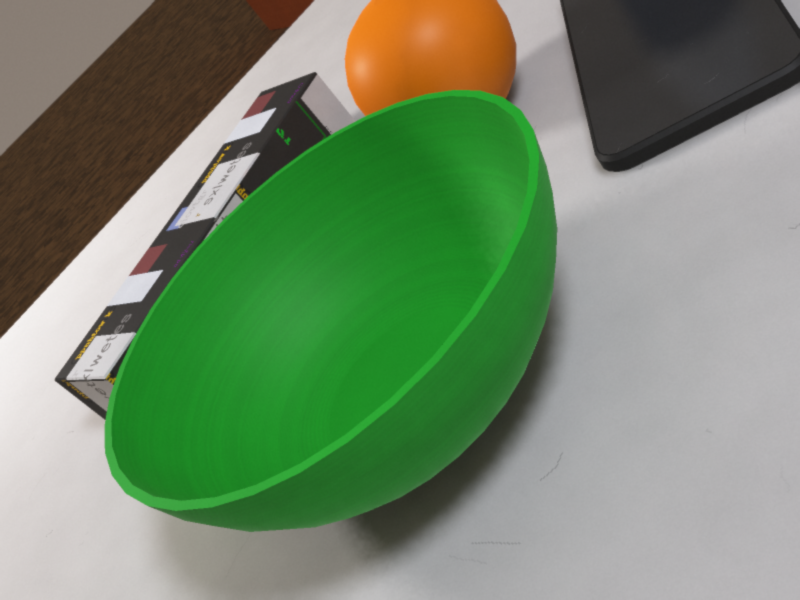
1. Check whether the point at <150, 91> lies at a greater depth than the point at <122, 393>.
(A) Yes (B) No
A
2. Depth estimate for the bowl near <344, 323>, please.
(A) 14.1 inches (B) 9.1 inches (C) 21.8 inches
A
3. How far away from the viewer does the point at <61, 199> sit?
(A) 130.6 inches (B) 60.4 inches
A
